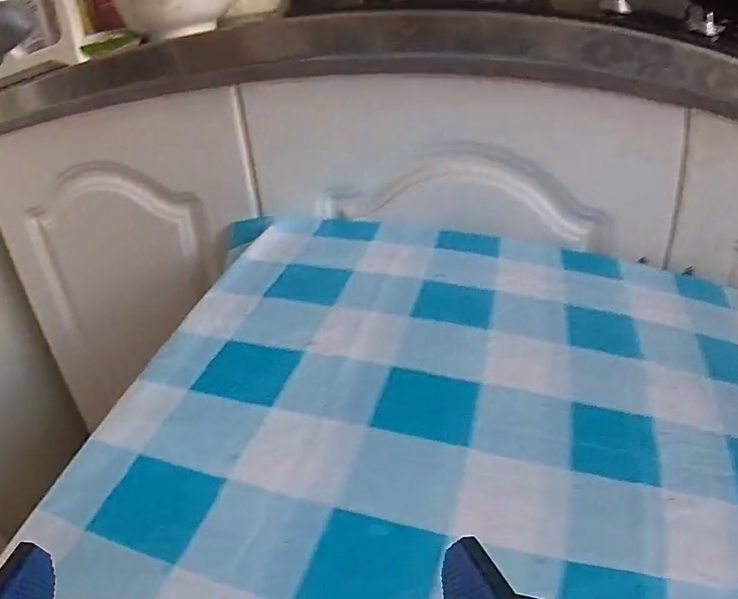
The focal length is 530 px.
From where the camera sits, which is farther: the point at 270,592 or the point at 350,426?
the point at 350,426

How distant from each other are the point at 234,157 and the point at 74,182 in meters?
0.215

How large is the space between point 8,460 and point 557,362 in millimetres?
854

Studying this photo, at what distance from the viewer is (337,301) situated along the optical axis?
1.292 feet

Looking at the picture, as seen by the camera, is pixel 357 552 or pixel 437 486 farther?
pixel 437 486

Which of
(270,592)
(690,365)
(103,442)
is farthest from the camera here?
(690,365)

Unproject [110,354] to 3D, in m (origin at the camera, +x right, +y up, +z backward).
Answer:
(-0.369, -0.072, -0.699)

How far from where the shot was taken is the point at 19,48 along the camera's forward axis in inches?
18.42

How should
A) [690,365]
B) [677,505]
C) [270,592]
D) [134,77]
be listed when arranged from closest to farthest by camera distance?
[270,592], [677,505], [690,365], [134,77]

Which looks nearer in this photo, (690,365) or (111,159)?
(690,365)

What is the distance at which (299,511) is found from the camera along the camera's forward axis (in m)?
0.235

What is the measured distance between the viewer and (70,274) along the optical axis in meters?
0.634

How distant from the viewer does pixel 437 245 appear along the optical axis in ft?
1.547

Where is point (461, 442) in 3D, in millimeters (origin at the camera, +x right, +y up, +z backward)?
(51, -74, -276)

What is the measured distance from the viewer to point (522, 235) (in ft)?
1.608

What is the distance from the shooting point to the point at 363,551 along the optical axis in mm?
218

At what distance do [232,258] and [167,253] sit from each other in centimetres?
12.7

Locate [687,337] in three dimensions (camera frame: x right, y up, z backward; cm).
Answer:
(25.1, -1.6, -36.3)

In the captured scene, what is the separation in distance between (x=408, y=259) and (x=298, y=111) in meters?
0.172

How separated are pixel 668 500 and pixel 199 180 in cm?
49.7

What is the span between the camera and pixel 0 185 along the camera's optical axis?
0.576m

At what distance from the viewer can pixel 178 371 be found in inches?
12.86

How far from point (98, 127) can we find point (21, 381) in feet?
1.657
